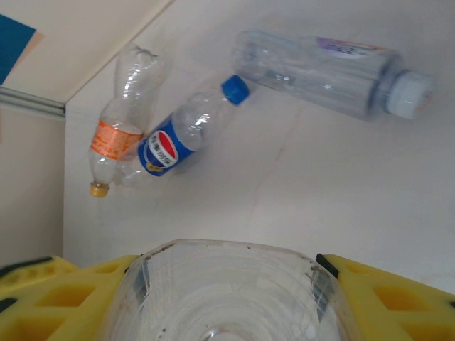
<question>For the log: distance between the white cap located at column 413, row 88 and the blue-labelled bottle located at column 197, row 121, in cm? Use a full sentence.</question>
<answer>The real-world distance between the white cap located at column 413, row 88 and the blue-labelled bottle located at column 197, row 121 is approximately 21.6 cm.</answer>
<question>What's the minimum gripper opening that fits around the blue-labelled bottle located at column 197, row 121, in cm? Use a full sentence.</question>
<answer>The blue-labelled bottle located at column 197, row 121 has a width of 5.5 cm.</answer>
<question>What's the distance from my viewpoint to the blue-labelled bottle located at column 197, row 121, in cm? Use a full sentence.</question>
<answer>The blue-labelled bottle located at column 197, row 121 has a depth from the camera of 33.3 cm.</answer>
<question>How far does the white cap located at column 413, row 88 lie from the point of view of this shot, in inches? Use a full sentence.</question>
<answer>Seen from the camera, the white cap located at column 413, row 88 lies at a depth of 7.6 in.</answer>
